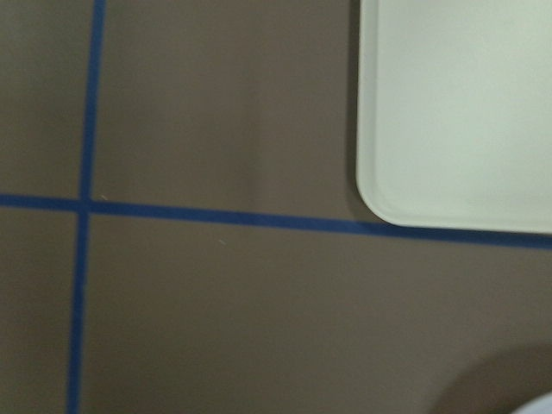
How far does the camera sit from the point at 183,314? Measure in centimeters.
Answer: 30.6 cm.
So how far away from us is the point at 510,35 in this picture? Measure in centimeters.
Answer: 30.6 cm.
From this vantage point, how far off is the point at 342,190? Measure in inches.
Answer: 12.0 in.
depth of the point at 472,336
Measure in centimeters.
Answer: 29.6 cm.
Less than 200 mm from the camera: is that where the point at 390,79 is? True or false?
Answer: False.
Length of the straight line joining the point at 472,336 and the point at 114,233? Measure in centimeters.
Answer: 28.1 cm.
